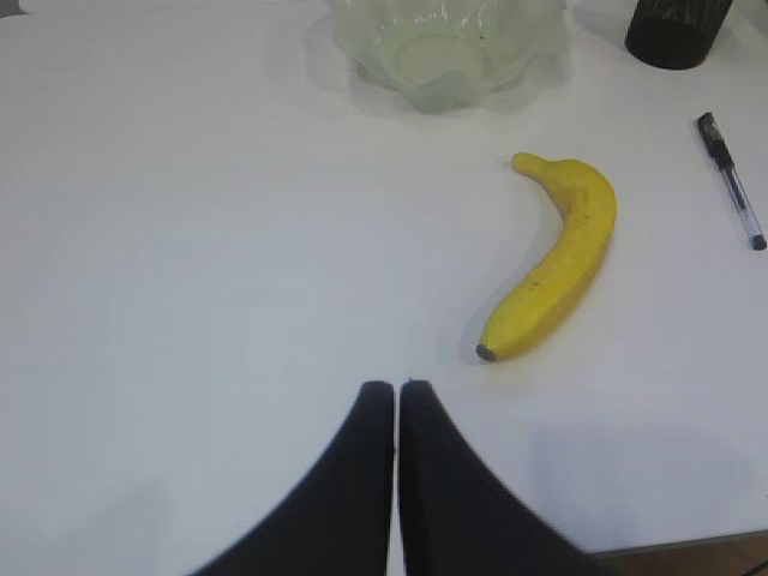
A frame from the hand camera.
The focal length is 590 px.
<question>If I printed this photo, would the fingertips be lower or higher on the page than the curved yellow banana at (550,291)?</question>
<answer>The fingertips are lower in the photo.</answer>
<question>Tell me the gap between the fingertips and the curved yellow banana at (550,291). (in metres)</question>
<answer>Around 0.270m, I'd say.</answer>
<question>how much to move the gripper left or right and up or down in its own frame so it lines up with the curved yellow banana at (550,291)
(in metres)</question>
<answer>It's 0.100m to the right and 0.073m down.</answer>
